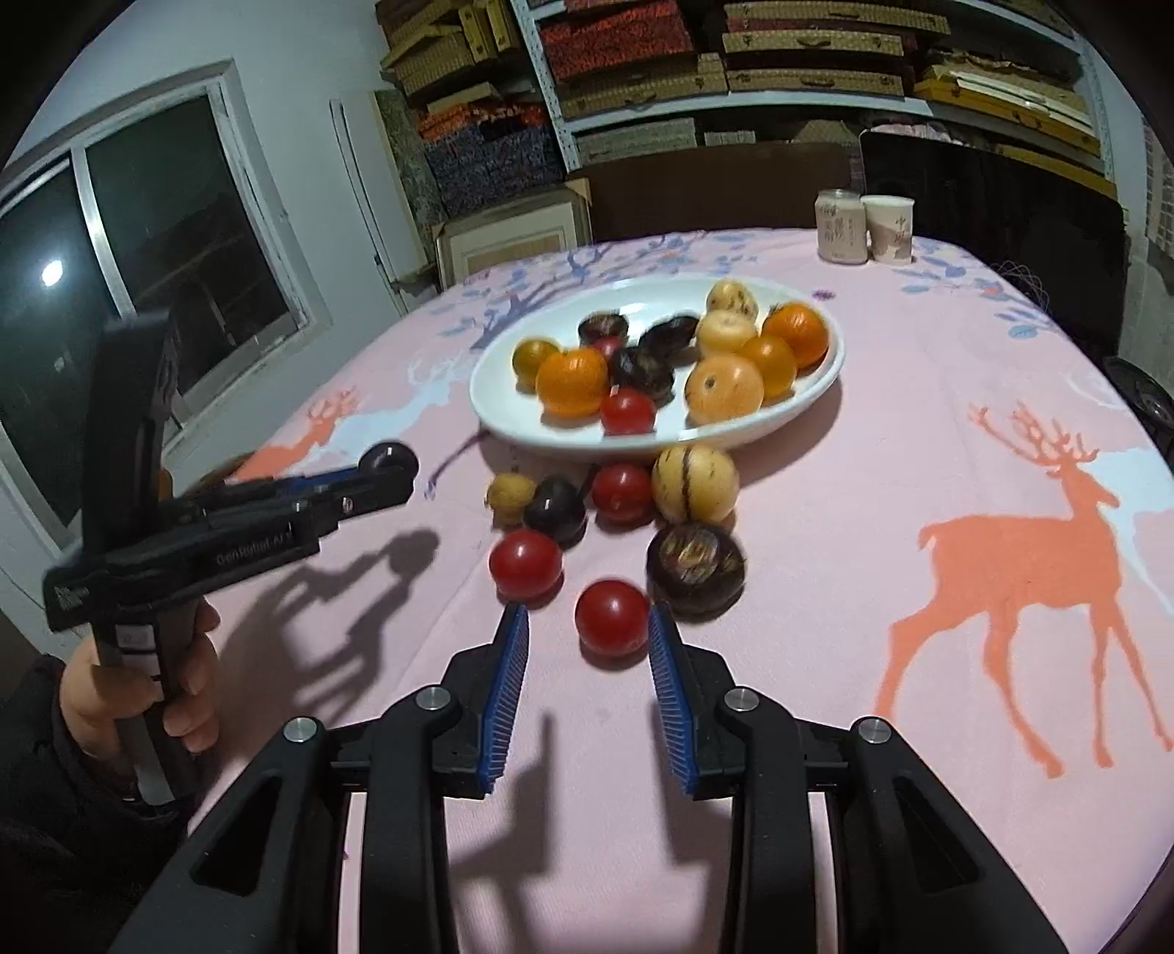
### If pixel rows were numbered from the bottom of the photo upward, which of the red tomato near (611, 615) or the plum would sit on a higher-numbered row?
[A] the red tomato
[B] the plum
[B]

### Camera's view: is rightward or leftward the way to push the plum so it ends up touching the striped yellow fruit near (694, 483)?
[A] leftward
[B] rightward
[B]

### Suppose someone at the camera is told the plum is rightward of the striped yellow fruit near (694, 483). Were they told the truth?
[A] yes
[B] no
[B]

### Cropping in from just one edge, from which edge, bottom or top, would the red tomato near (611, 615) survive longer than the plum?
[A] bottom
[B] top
[B]

